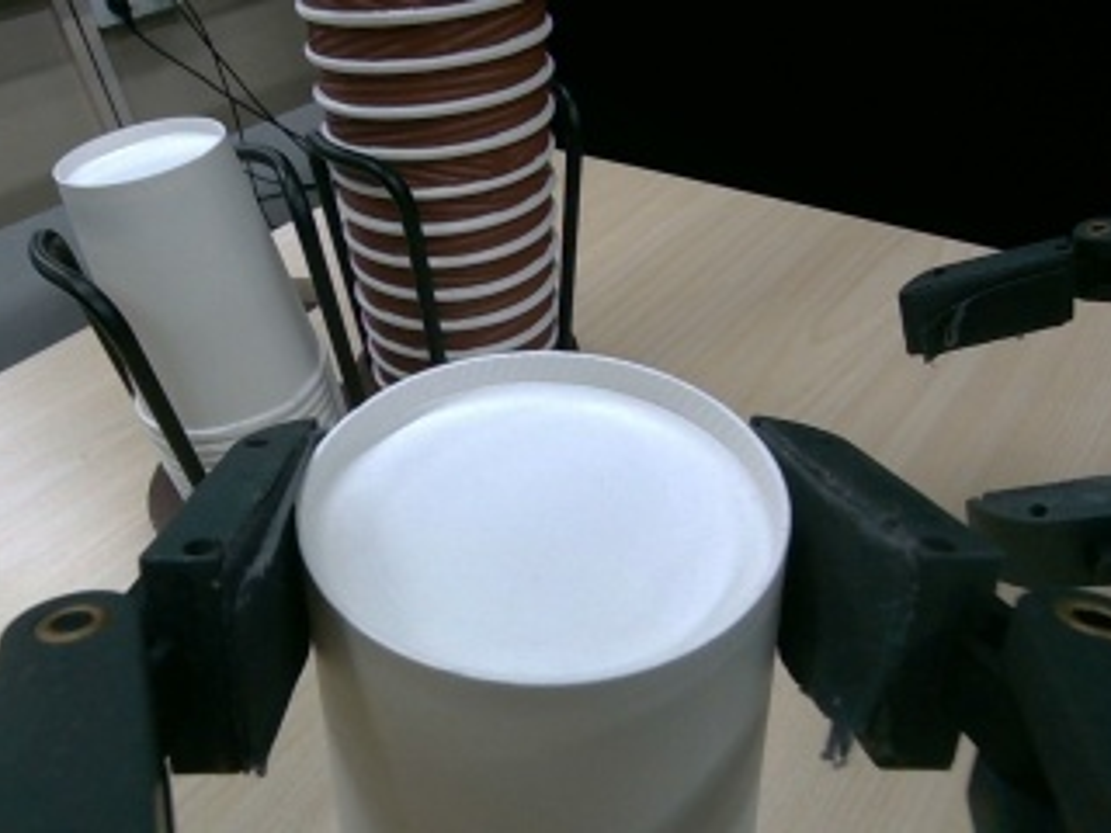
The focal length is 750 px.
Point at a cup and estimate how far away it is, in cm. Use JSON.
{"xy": [543, 515], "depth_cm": 8.8}
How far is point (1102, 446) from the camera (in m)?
0.289
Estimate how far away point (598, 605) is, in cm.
7.8
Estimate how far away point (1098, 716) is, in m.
0.054
